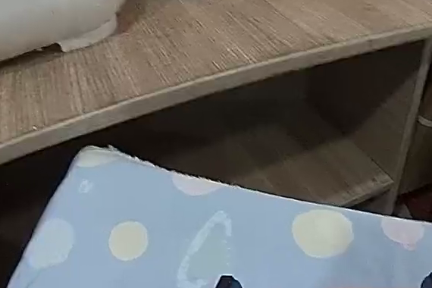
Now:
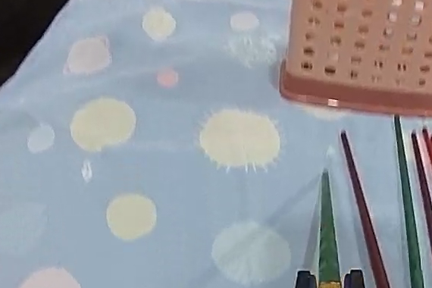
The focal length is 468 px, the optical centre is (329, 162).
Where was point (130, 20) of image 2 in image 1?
out of view
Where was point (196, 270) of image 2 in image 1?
out of view
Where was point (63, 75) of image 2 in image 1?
out of view
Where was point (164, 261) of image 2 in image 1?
out of view
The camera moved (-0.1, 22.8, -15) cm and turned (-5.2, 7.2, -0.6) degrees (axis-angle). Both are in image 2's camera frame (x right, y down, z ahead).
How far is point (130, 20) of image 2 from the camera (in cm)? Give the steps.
Same point in image 1: out of view, so can't triangulate
Depth by eye ≈ 42.1 cm
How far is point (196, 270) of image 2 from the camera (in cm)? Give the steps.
Same point in image 1: out of view, so can't triangulate
Depth by eye ≈ 26.2 cm
